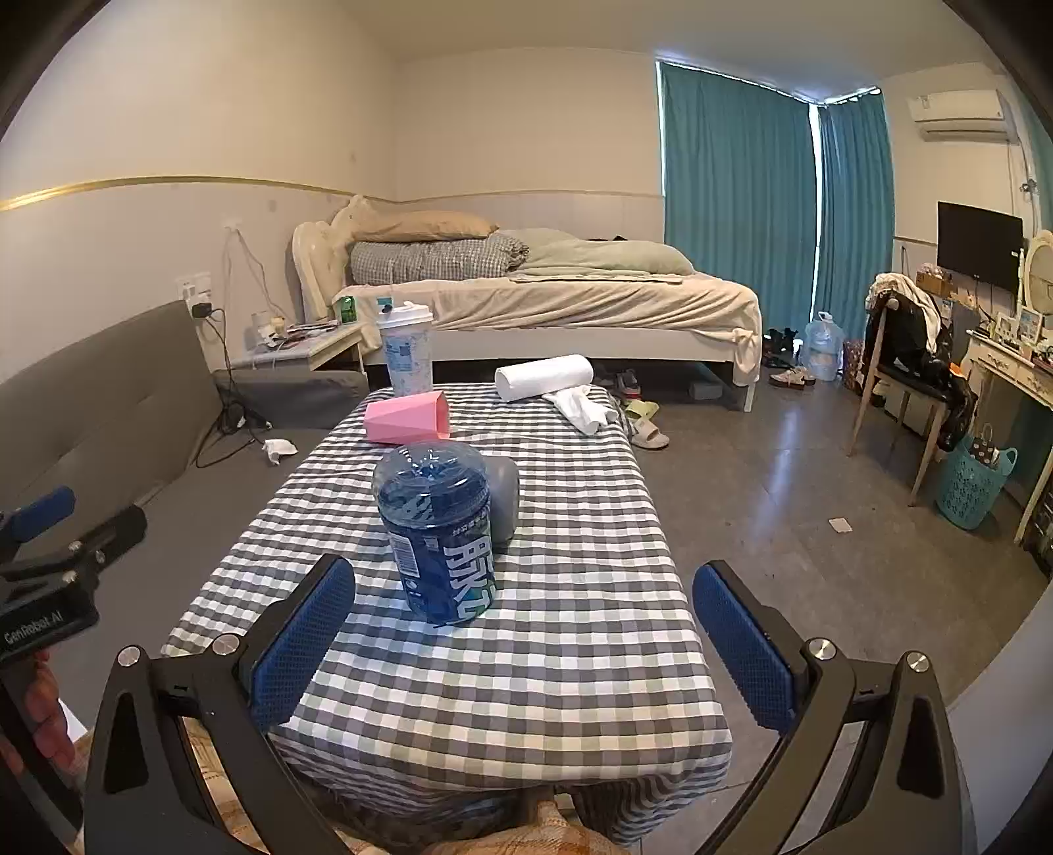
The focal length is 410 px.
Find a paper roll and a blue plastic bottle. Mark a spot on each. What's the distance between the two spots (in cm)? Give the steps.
Paper roll: at (546, 375), depth ≈ 59.5 cm
Blue plastic bottle: at (429, 488), depth ≈ 21.4 cm
Difference in the image plane ≈ 14.8 cm
Depth difference = 59.5 - 21.4 = 38.1 cm
Distance = √(difference in the image plane² + depth difference²) = √(14.8² + 38.1²) = 40.9 cm
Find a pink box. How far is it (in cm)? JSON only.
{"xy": [414, 417], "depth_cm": 45.4}
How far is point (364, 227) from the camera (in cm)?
183.0
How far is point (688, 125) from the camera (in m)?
2.349
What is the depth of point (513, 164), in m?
2.611
